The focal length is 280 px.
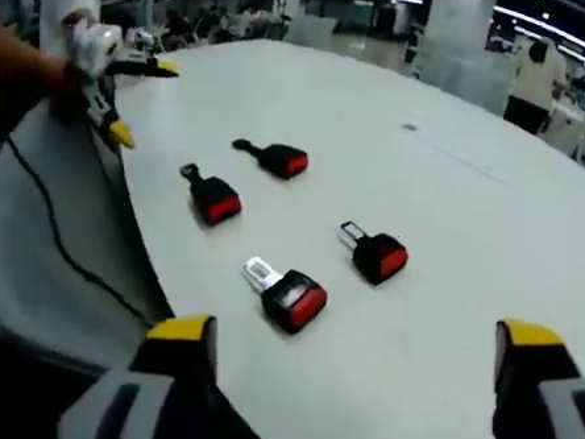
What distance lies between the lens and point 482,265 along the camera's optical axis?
0.946ft

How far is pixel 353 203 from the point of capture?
37.4 cm

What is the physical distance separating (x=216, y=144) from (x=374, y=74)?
0.873 metres

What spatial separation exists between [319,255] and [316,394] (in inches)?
6.02

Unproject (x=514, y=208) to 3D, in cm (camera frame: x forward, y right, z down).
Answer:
(37.8, 38.7, -1.3)

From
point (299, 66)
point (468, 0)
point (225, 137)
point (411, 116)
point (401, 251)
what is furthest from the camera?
point (468, 0)

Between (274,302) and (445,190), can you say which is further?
(445,190)

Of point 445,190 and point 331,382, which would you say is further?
point 445,190

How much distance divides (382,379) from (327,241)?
0.545 ft

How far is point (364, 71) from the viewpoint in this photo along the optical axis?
1064 millimetres

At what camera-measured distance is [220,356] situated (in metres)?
0.216

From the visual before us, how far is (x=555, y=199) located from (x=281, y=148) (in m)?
0.596

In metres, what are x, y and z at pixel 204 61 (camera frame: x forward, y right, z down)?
(1.111, -0.442, -0.718)

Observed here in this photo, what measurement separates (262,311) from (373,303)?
4.22 inches

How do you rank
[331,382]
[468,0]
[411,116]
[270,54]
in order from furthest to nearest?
[468,0], [270,54], [411,116], [331,382]

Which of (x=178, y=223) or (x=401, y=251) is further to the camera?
(x=178, y=223)

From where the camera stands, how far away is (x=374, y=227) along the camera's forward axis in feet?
1.110

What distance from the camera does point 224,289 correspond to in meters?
0.267

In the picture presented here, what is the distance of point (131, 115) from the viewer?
60.5 centimetres

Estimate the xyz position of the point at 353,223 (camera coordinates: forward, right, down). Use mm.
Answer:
(341, 76, 5)

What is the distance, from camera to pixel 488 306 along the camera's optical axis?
0.244m

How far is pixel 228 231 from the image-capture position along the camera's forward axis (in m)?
0.327

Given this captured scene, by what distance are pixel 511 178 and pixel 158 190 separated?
674 millimetres
